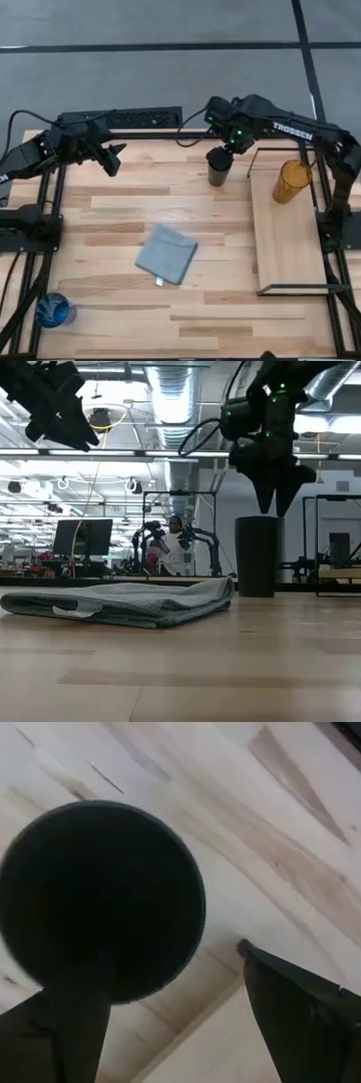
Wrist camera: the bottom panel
Input: What's the distance from my viewpoint to the black cup @ (101,903)?
A. 119 mm
B. 216 mm
Output: A
Input: In the image from the wrist camera, what shift lines the gripper up on the black cup @ (101,903)?
A. right: 28 mm, up: 14 mm
B. left: 28 mm, up: 14 mm
Output: B
